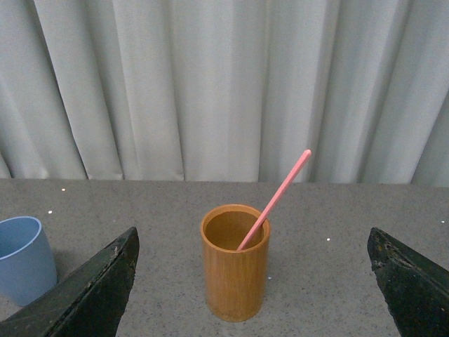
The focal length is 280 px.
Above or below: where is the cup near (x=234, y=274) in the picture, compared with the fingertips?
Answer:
The cup near (x=234, y=274) appears below the fingertips in the picture.
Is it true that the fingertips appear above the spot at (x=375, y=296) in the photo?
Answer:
Yes.
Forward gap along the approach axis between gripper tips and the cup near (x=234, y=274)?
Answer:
Looks like 13.4 centimetres.
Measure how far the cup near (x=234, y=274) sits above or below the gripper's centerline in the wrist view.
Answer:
About 18.2 centimetres down.
